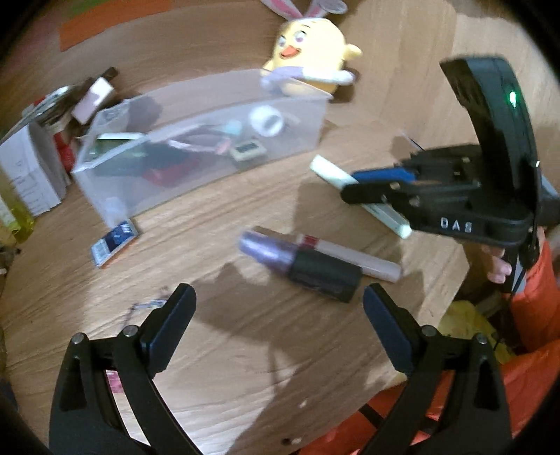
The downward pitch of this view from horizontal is 53 degrees.
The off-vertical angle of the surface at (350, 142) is 90 degrees.
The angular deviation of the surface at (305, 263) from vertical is 78 degrees.
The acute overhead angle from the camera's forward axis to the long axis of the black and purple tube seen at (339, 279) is 69 degrees.
